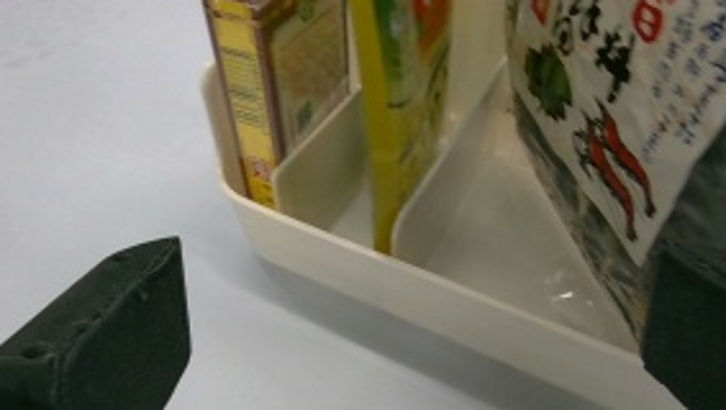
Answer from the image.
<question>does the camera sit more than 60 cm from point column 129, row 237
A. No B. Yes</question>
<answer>A</answer>
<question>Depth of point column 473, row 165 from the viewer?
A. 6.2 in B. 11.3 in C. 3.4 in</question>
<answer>B</answer>
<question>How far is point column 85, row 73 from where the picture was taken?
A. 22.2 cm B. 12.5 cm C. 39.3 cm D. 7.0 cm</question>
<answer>C</answer>
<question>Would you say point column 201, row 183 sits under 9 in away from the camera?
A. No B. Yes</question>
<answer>A</answer>
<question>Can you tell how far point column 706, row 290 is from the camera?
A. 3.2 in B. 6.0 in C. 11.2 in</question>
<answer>A</answer>
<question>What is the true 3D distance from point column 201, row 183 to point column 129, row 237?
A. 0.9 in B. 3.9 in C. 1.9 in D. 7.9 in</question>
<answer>C</answer>
